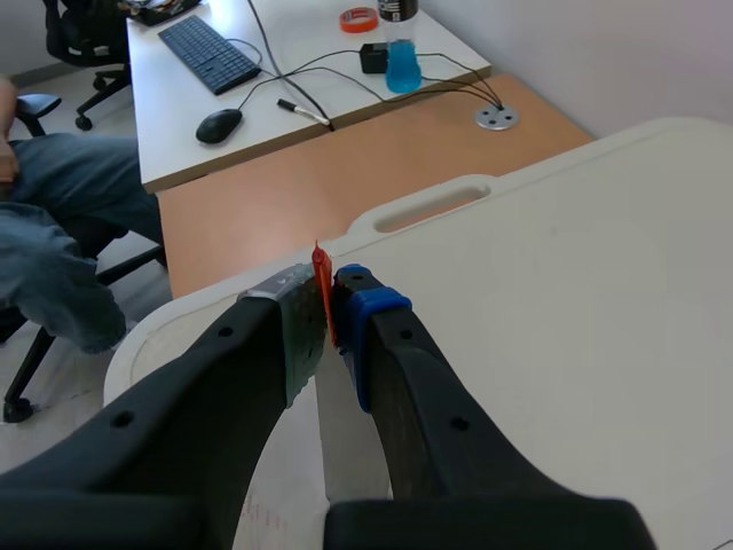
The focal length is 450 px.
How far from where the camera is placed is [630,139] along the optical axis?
378 millimetres

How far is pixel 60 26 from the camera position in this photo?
6.692 ft

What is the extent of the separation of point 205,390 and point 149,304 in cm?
156.6

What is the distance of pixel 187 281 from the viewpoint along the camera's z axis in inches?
25.85

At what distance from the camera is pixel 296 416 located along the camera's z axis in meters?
0.270

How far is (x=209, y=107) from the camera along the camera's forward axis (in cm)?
89.3

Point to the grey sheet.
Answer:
(344,458)

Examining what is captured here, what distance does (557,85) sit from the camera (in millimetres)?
748

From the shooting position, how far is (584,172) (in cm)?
36.2

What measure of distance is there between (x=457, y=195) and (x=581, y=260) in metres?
0.115

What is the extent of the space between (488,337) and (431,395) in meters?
0.225

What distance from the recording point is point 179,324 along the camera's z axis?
317 millimetres

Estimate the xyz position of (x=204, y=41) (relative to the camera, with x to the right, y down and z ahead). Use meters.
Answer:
(-0.400, -0.545, 1.048)

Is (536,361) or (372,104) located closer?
(536,361)

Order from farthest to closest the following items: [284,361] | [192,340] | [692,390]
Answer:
1. [192,340]
2. [692,390]
3. [284,361]

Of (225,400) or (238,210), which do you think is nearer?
(225,400)

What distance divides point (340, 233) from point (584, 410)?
466 millimetres

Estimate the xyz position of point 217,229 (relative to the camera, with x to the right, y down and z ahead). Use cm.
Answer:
(-24.5, -6.7, 70.1)
